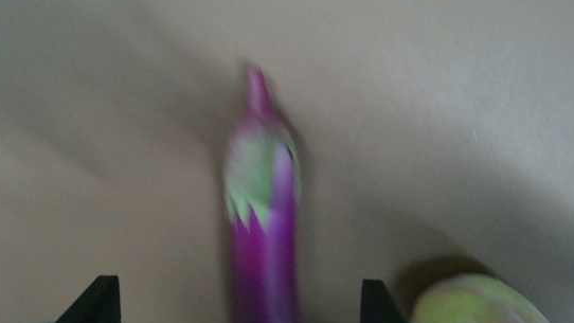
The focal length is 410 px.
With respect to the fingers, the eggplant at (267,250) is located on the right.
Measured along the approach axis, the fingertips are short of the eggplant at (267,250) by five centimetres.
